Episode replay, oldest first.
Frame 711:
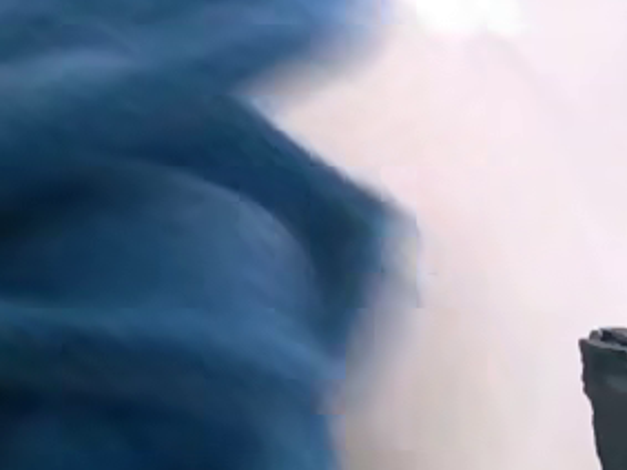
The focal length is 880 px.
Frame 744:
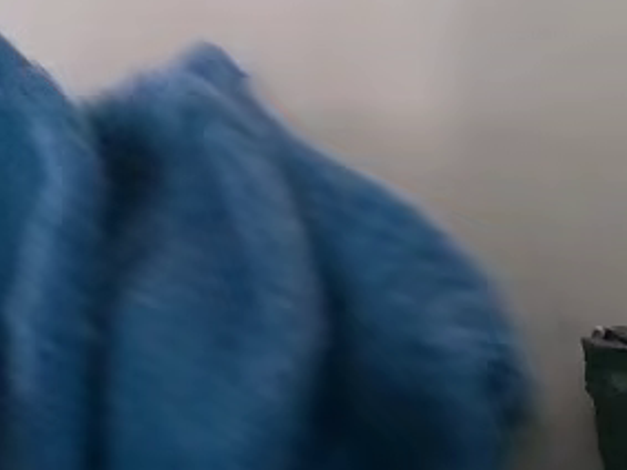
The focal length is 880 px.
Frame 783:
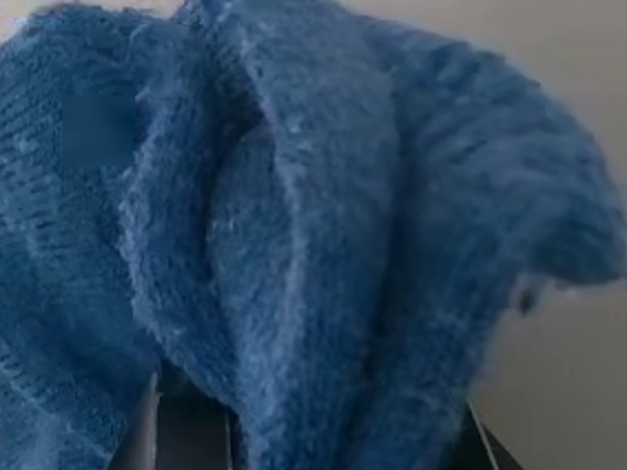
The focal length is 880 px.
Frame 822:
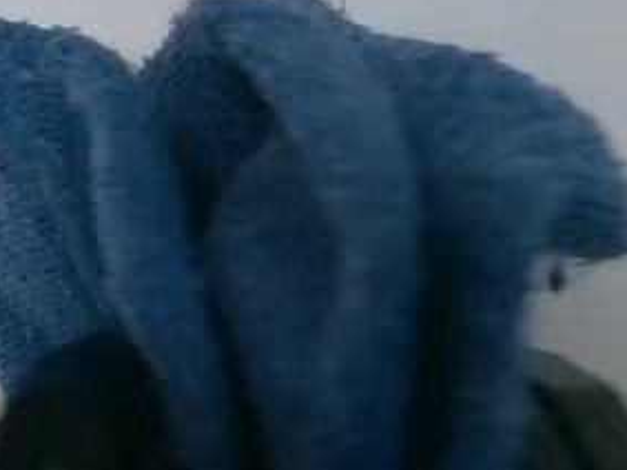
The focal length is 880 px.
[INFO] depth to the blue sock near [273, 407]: 7.0 cm
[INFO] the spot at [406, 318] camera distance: 6.7 cm
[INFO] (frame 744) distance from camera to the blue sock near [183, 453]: 8.3 cm
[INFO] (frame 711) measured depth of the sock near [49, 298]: 8.1 cm
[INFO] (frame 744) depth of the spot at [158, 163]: 9.7 cm
